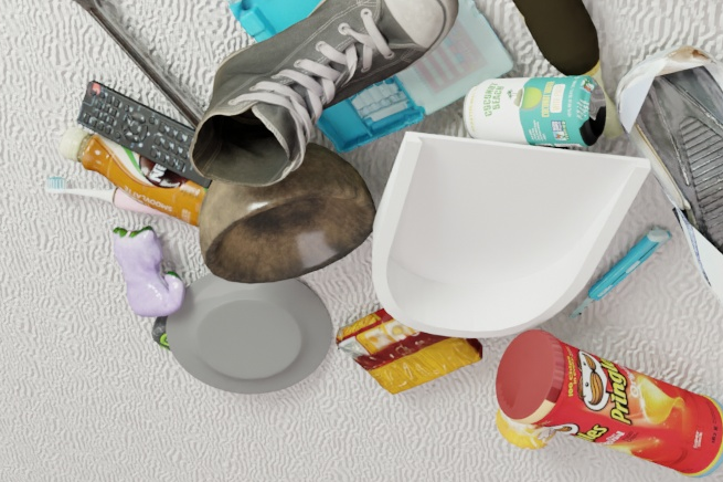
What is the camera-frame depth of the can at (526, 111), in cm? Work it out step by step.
Opposite edges: (462, 112), (607, 112)
Physical size across the view ~ 11.5 cm
Size in pixels = 607 - 462 = 145 px
Focal length ~ 1010 px
Depth = focal length * physical size / size in pixels = 1010 * 11.5 / 145 = 80.1 cm
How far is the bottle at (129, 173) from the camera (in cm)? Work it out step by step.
Opposite edges: (61, 154), (206, 190)
Physical size across the view ~ 14.6 cm
Size in pixels = sqrt((206 - 61)**2 + (190 - 154)**2) = 149 px
Depth = focal length * physical size / size in pixels = 1010 * 14.6 / 149 = 99.0 cm
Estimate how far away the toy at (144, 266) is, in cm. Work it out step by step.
Opposite edges: (137, 230), (163, 317)
Physical size across the view ~ 9.5 cm
Size in pixels = sqrt((163 - 137)**2 + (317 - 230)**2) = 91 px
Depth = focal length * physical size / size in pixels = 1010 * 9.5 / 91 = 105.4 cm
